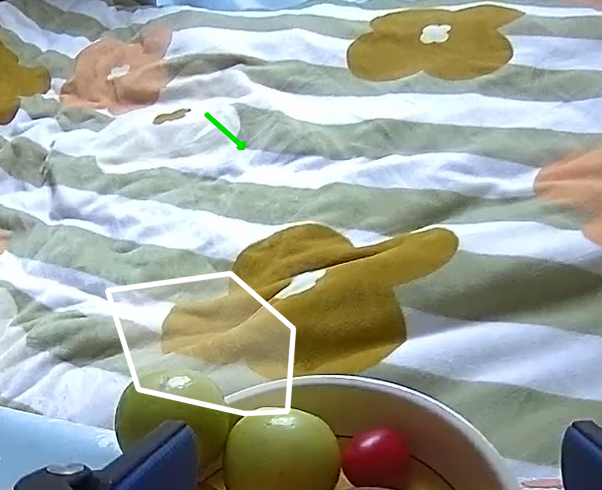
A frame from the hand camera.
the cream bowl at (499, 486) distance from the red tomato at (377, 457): 2.3 in
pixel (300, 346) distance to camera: 25.4 in
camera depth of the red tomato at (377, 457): 11.9 in
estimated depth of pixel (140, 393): 11.9 in
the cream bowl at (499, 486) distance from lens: 10.7 in
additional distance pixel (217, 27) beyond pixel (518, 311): 24.3 in
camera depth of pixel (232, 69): 43.5 in
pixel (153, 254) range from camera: 33.0 in
